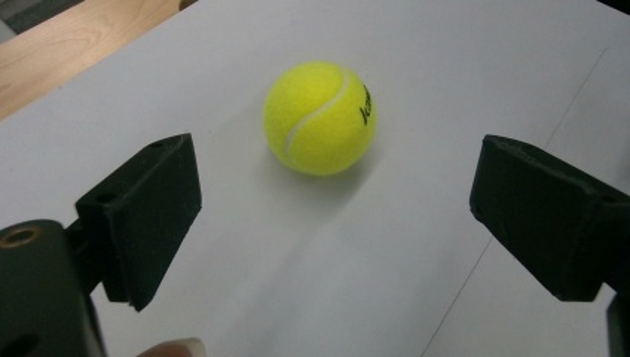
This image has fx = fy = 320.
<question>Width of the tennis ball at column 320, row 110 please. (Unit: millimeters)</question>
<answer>~60 mm.</answer>
